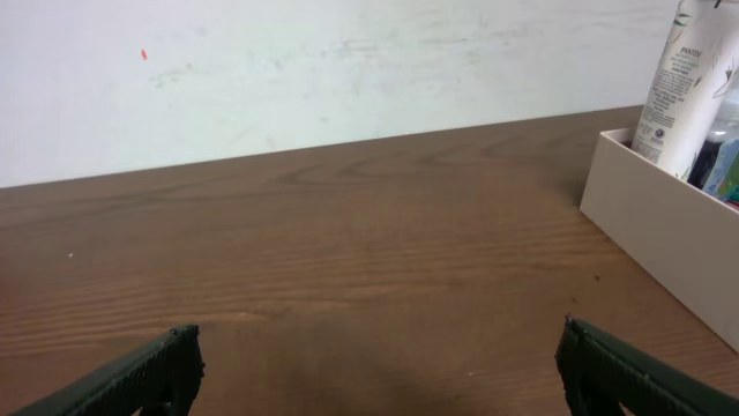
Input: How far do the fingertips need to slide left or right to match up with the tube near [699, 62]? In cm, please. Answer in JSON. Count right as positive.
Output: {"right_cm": 24.5}
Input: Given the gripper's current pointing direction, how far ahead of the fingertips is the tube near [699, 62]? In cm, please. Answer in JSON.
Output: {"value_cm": 22.8}
